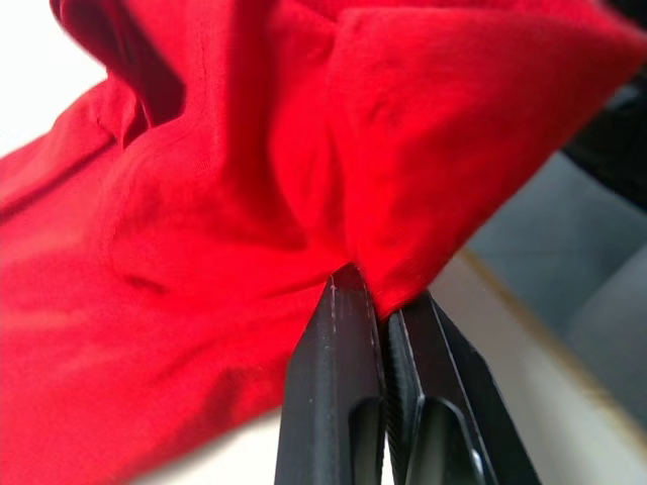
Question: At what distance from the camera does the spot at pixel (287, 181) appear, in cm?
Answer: 10.4 cm

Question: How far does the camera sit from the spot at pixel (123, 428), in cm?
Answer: 11.4 cm

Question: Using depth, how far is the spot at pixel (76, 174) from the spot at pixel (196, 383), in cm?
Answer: 14.3 cm

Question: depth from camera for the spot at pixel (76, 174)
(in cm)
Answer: 19.7 cm

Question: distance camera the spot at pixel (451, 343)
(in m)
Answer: 0.066 m

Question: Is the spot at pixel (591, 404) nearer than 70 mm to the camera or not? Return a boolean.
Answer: False

